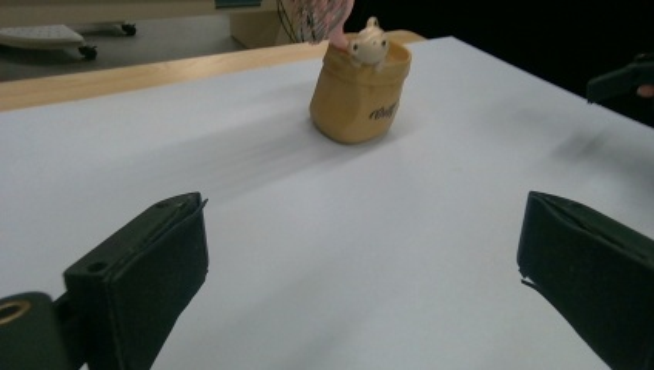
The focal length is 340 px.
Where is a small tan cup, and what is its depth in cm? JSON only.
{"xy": [355, 100], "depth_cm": 28.3}
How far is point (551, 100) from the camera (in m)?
0.477
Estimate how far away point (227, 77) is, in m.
0.373
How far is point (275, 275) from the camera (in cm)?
20.2
